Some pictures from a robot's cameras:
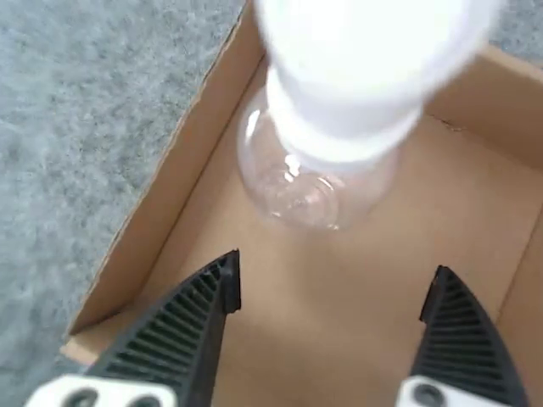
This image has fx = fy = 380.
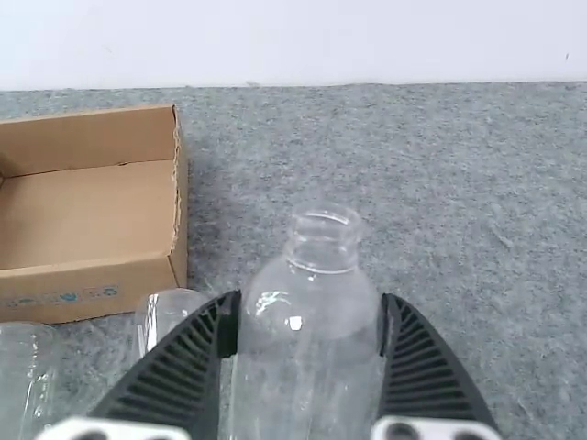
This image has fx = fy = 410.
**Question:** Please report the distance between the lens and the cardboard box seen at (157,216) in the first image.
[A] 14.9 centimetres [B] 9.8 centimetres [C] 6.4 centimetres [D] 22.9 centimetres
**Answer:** [A]

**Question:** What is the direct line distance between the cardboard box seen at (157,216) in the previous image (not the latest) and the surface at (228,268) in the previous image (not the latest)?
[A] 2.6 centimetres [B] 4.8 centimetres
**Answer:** [B]

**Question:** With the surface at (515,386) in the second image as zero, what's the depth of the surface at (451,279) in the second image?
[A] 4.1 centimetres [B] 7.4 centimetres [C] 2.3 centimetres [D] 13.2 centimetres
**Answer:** [A]

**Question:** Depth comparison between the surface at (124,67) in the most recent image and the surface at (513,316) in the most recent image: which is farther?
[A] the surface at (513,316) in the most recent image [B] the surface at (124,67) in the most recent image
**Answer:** [B]

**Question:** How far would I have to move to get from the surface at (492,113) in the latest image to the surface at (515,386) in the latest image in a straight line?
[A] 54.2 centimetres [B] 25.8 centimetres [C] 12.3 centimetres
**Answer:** [B]

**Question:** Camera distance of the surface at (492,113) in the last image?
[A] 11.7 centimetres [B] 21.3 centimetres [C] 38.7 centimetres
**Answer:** [C]

